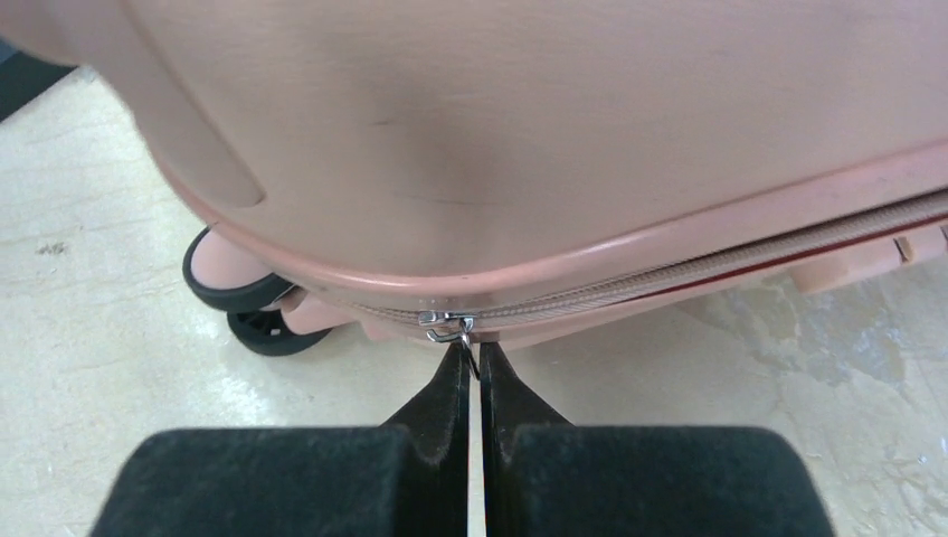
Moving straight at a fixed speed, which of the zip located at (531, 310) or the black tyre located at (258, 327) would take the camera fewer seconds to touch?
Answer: the zip
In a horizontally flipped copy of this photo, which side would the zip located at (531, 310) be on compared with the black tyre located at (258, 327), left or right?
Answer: left
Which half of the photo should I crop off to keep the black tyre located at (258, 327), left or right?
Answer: right
